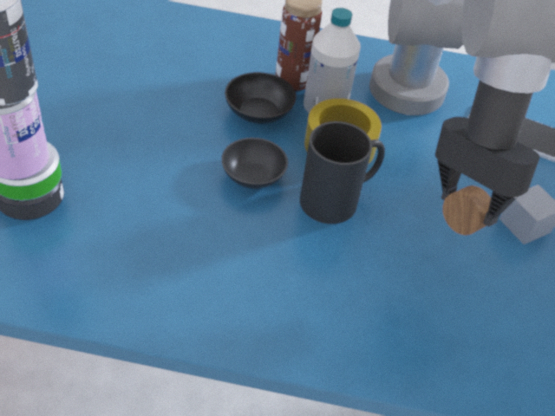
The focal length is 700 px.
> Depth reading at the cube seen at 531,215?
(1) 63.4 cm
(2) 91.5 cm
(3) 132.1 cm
(2) 91.5 cm
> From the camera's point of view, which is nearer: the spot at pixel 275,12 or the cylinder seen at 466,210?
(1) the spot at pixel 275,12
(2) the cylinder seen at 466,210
(2) the cylinder seen at 466,210
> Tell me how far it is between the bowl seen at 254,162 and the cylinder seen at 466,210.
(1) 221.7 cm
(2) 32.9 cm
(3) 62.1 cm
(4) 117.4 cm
(2) 32.9 cm
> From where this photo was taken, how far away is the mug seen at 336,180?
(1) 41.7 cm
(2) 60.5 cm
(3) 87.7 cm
(3) 87.7 cm
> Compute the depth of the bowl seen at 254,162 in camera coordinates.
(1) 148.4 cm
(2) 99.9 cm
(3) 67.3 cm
(2) 99.9 cm
